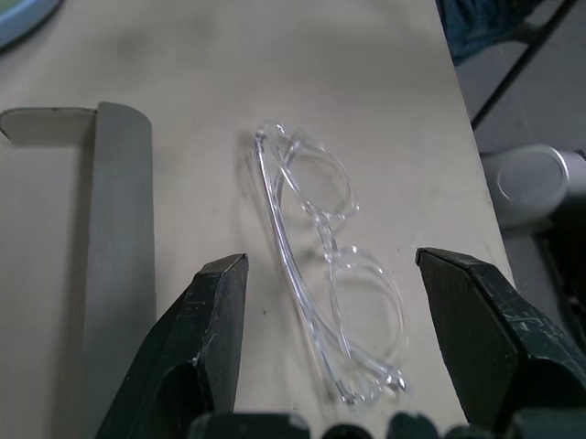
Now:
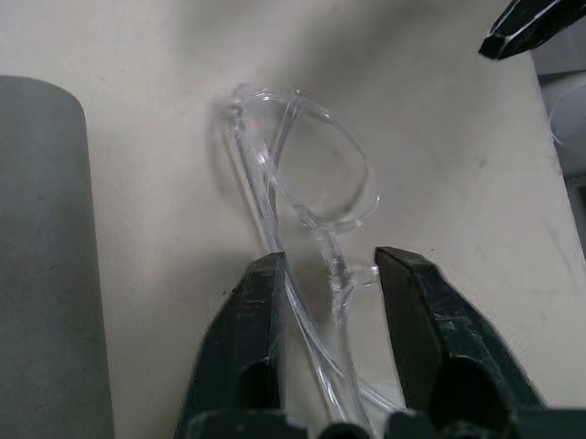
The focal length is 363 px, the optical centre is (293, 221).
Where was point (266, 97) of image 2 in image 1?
[277, 128]
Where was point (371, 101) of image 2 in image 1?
[352, 137]
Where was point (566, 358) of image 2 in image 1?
hidden
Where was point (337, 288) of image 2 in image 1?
[324, 262]
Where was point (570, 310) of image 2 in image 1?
hidden
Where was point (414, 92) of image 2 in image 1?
[383, 133]
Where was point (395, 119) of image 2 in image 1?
[369, 150]
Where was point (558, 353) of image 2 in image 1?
hidden
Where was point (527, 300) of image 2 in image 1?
hidden
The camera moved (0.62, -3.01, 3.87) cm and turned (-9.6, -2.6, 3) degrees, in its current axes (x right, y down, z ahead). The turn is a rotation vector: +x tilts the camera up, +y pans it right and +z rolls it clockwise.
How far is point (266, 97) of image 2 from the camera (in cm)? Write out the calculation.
In image 1: (277, 128)
Lens distortion: small
With the camera's turn undone = (277, 128) rotated by (9.6, 2.6, -3) degrees = (286, 60)
Parallax in y = 60 − 97 = -37 px
Pixels from centre = 60 − 221 = -161 px
Depth = (focal length × move down − pixels from centre × move ahead) ÷ parallax = (363 × (-3.01) − (-161) × 3.87) ÷ (-37) = (-1092.63 − (-623.07)) ÷ (-37) = -469.56 ÷ (-37) = 12.7 cm
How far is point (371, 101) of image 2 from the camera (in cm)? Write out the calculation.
In image 1: (352, 137)
Lens distortion: small
With the camera's turn undone = (352, 137) rotated by (9.6, 2.6, -3) degrees = (366, 65)
Parallax in y = 65 − 101 = -36 px
Pixels from centre = 65 − 221 = -156 px
Depth = (focal length × move down − pixels from centre × move ahead) ÷ parallax = (363 × (-3.01) − (-156) × 3.87) ÷ (-36) = (-1092.63 − (-603.72)) ÷ (-36) = -488.91 ÷ (-36) = 13.6 cm
